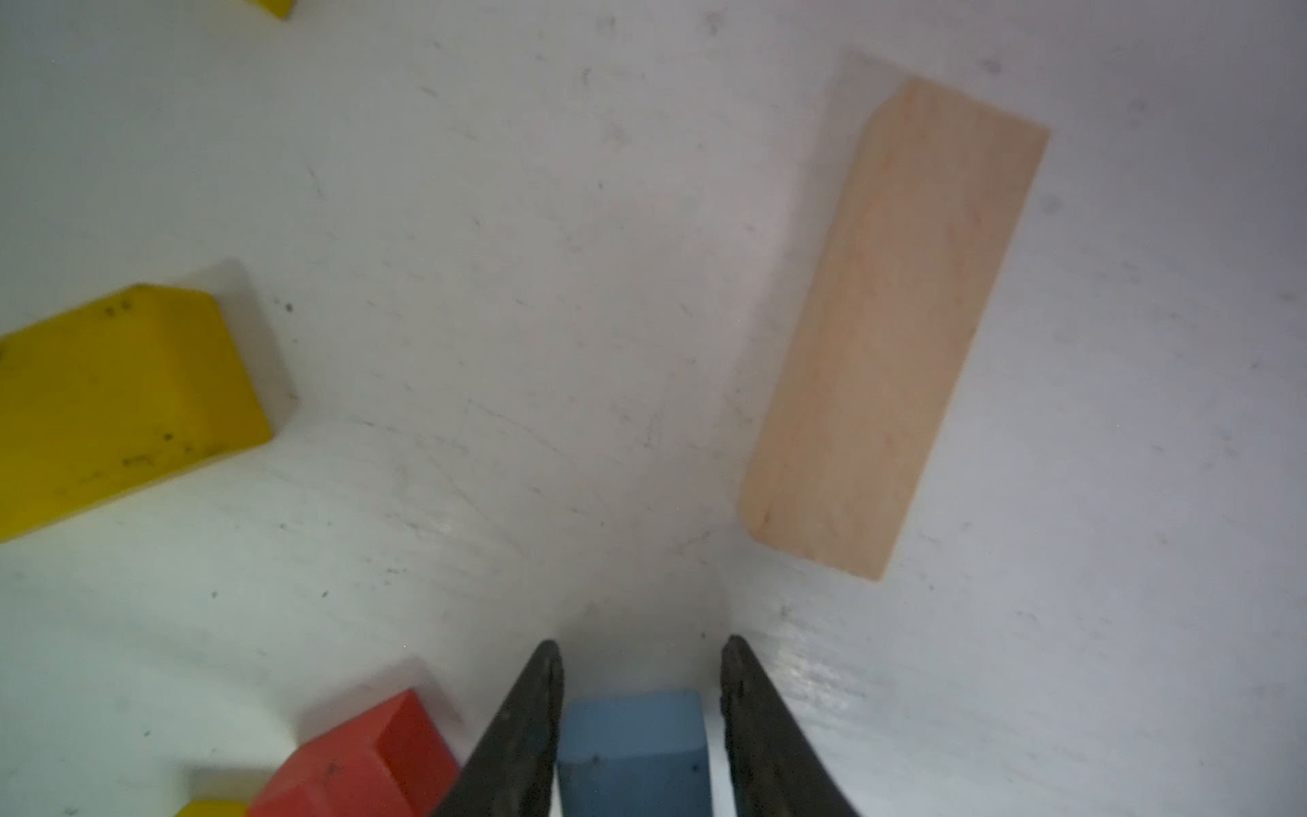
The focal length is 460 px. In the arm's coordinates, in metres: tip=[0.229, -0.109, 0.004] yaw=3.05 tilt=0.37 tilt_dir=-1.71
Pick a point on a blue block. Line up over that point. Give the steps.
Blue block: at (633, 744)
Where the gripper would land: (646, 661)
Error right in the picture ≈ -0.002 m
Error up in the picture ≈ -0.006 m
Picture right, in the arm's axes = (cos(yaw), sin(yaw)) = (cos(3.05), sin(3.05)) = (-0.996, 0.091)
Picture up, in the arm's axes = (-sin(yaw), cos(yaw)) = (-0.091, -0.996)
Move = error right × picture right + error up × picture up = -0.002 × (-0.996, 0.091) + (-0.006) × (-0.091, -0.996) = (0.003, 0.006) m
New position = tip + move = (0.229, -0.109) + (0.003, 0.006) = (0.232, -0.103) m
Length of the move = √(0.003² + 0.006²) = 0.007 m
Lined up to begin with (within 0.02 m)? 0.007 < 0.02, so yes
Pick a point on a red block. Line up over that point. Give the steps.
Red block: at (378, 767)
Where the gripper would land: (646, 661)
Error right in the picture ≈ -0.049 m
Error up in the picture ≈ -0.012 m
Picture right, in the arm's axes = (cos(yaw), sin(yaw)) = (cos(3.05), sin(3.05)) = (-0.996, 0.091)
Picture up, in the arm's axes = (-sin(yaw), cos(yaw)) = (-0.091, -0.996)
Move = error right × picture right + error up × picture up = -0.049 × (-0.996, 0.091) + (-0.012) × (-0.091, -0.996) = (0.050, 0.007) m
New position = tip + move = (0.229, -0.109) + (0.050, 0.007) = (0.279, -0.102) m
Length of the move = √(0.050² + 0.007²) = 0.050 m
Lined up to begin with (within 0.02 m)? 0.050 ≥ 0.02, so no
